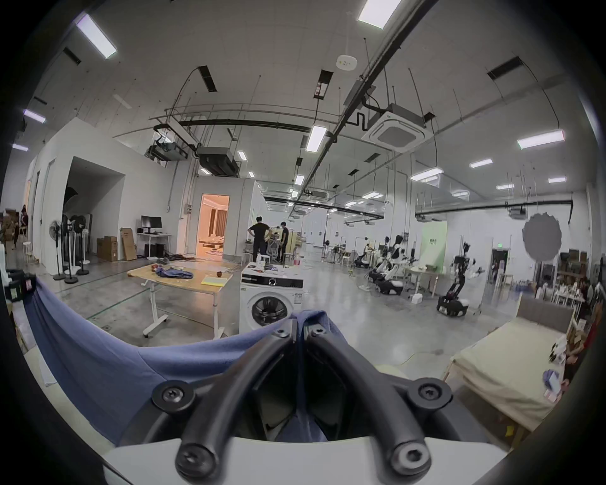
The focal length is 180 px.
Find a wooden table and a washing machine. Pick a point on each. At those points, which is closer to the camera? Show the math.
Wooden table: at (181, 283), depth ≈ 129.9 cm
Washing machine: at (271, 296), depth ≈ 160.9 cm
Comparison: 129.9 < 160.9
Closer to the camera: wooden table
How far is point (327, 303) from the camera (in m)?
3.437
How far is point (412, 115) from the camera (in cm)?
223.2
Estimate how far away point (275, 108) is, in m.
4.685
